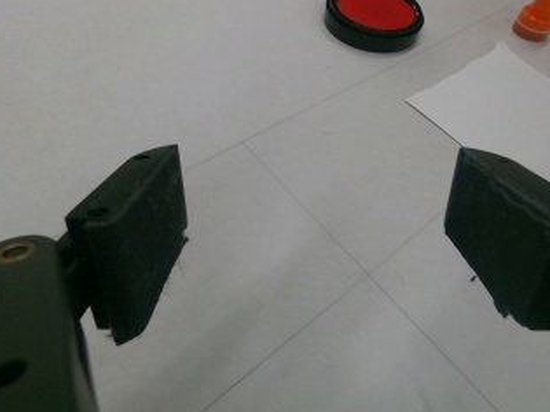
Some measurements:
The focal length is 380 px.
Query: What's the camera depth reading for the spot at (158, 21)? Round it.
Result: Roughly 25cm.
Query: how far away is the spot at (528, 369) from the camera in this shot
Round it.
Result: Roughly 14cm.
Query: Between the spot at (210, 227) and the spot at (292, 70), how much farther out is the latter? Round it.
Result: Roughly 7cm.
Query: Identify the one closer to the camera: the spot at (56, 330) or the spot at (213, 210).
Result: The spot at (56, 330).
Query: Work out how far the spot at (168, 48) is from the camera's viewpoint. Round it.
Result: Roughly 24cm.
Query: Give the 3D distance separating the spot at (168, 48) and the spot at (292, 70). Round it.
Result: Roughly 8cm.
